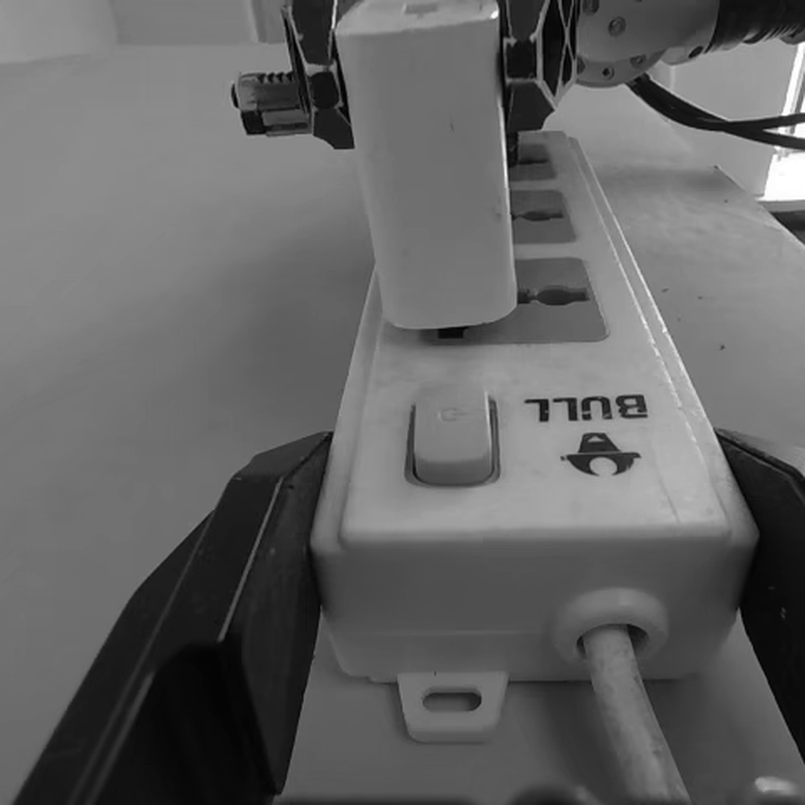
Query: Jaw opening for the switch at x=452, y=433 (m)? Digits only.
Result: 0.012
